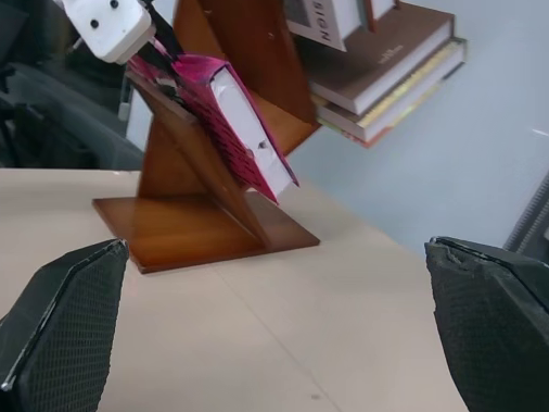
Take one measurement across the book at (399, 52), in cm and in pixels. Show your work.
Real span ~ 15.9 cm
Edge pixels: (309, 84), (452, 34)
Span in pixels = sqrt((452 - 309)**2 + (84 - 34)**2) = 151 px
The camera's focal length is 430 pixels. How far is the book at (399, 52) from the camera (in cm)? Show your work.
Distance = focal length * real span / span in pixels = 430 * 15.9 / 151 = 45.3 cm
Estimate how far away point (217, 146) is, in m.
0.464
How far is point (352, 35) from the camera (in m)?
0.486
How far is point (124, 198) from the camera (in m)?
0.598
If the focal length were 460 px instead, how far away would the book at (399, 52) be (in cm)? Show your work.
Distance = focal length * real span / span in pixels = 460 * 15.9 / 151 = 48.4 cm
